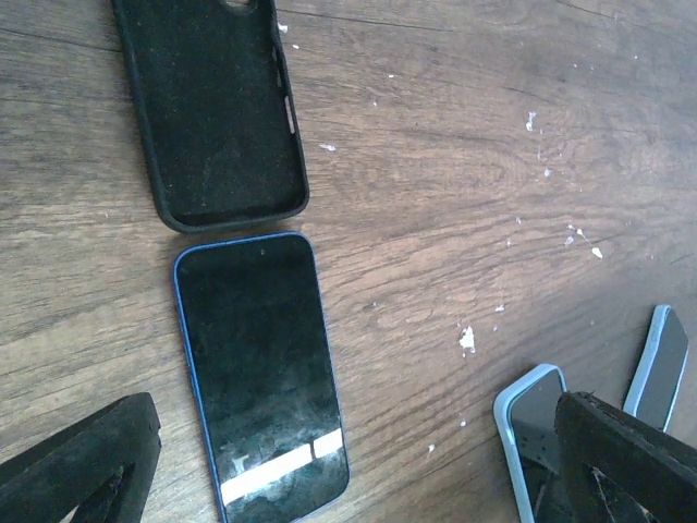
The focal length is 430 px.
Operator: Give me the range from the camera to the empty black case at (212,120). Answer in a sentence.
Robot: The distance from the camera to the empty black case at (212,120) is 20.6 cm.
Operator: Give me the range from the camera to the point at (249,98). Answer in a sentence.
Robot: The distance from the camera to the point at (249,98) is 21.7 cm.
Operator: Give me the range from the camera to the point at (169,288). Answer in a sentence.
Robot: The distance from the camera to the point at (169,288) is 19.5 cm.
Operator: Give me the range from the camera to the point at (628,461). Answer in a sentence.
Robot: The distance from the camera to the point at (628,461) is 7.0 cm.
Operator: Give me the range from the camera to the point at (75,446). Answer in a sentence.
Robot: The distance from the camera to the point at (75,446) is 6.8 cm.
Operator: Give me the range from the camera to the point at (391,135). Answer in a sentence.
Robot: The distance from the camera to the point at (391,135) is 27.5 cm.
